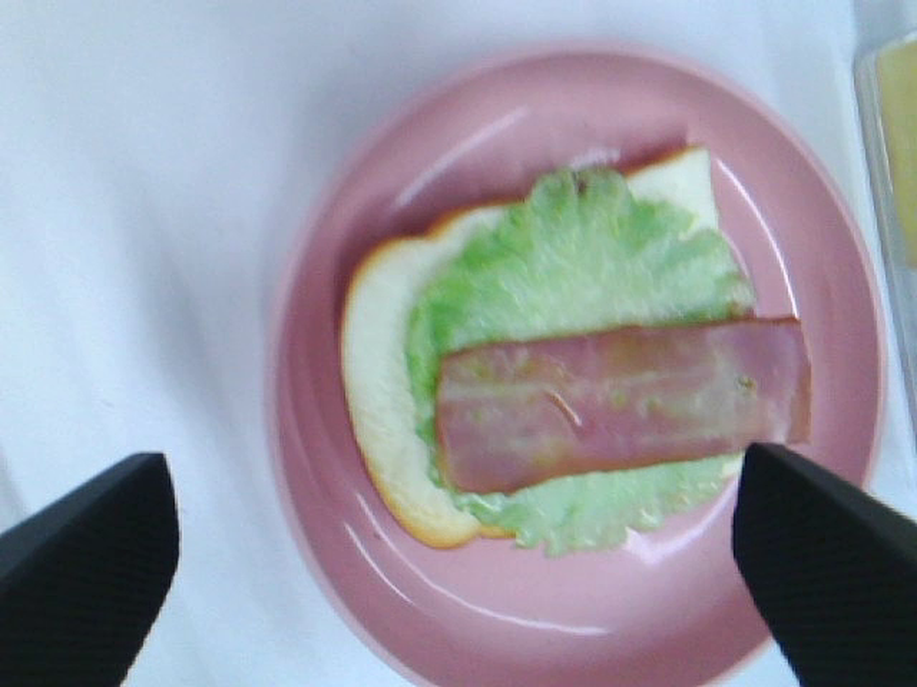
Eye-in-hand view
- How far is the plate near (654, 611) beyond where the jaws currently end, along the gripper axis? A rough figure will do.
- 10 centimeters
- Say whether the arm needs to shift left or right to align with the plate.
- right
- In the wrist image, what vertical offset does the plate have from the end effector's pointing axis? A rough figure will do.
- down by 12 centimeters
